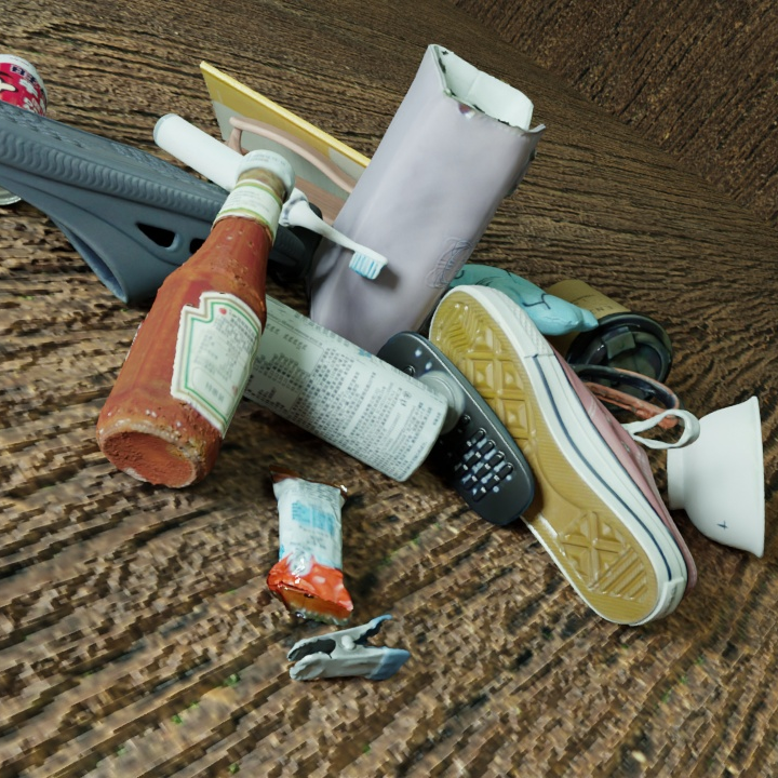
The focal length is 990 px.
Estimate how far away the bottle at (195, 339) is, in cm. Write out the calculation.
Edges: (282, 157), (135, 478)
True size across the view ~ 18.2 cm
Apparent size = sqrt((282 - 135)**2 + (478 - 157)**2) = 353 px
Distance from the camera = focal length * true size / apparent size = 990 * 18.2 / 353 = 51.0 cm
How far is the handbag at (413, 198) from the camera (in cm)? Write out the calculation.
Edges: (495, 77), (352, 341)
True size across the view ~ 20.6 cm
Apparent size = sqrt((495 - 352)**2 + (341 - 77)**2) = 300 px
Distance from the camera = focal length * true size / apparent size = 990 * 20.6 / 300 = 68.0 cm
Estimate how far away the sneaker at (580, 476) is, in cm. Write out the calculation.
Edges: (481, 286), (653, 620)
True size across the view ~ 23.8 cm
Apparent size = sqrt((653 - 481)**2 + (620 - 286)**2) = 376 px
Distance from the camera = focal length * true size / apparent size = 990 * 23.8 / 376 = 62.7 cm
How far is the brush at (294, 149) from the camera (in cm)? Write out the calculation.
Edges: (229, 117), (344, 202)
True size across the view ~ 11.3 cm
Apparent size = sqrt((344 - 229)**2 + (202 - 117)**2) = 143 px
Distance from the camera = focal length * true size / apparent size = 990 * 11.3 / 143 = 78.2 cm
